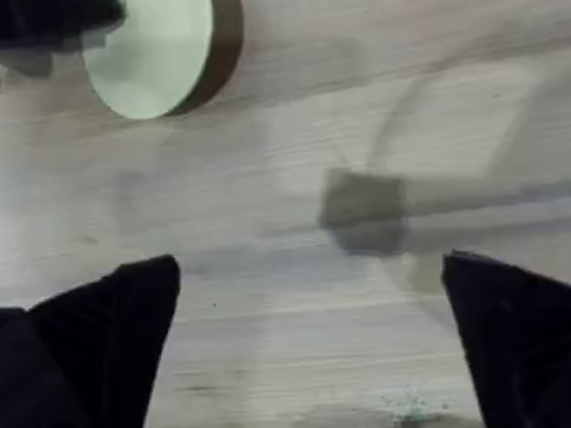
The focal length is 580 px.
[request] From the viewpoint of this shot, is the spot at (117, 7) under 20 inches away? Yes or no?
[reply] yes
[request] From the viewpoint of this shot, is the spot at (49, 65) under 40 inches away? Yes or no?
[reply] yes
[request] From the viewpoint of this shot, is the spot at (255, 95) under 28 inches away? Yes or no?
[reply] yes
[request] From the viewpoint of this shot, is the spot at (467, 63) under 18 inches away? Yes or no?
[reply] yes
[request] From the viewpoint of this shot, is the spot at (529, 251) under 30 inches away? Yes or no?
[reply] yes
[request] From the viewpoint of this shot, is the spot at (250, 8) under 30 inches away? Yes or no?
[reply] yes
